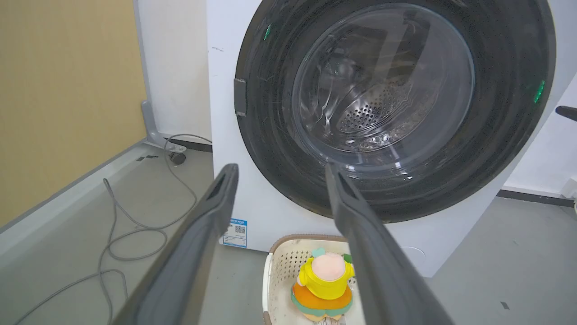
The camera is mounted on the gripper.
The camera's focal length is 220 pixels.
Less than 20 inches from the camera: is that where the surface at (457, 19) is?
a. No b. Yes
b
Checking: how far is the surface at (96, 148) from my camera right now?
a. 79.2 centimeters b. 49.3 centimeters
a
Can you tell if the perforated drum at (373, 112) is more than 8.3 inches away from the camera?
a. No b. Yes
b
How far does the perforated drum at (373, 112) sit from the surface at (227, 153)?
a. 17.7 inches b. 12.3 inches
b
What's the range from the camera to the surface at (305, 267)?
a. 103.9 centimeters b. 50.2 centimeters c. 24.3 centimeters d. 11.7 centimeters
b
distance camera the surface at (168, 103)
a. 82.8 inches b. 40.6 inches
b
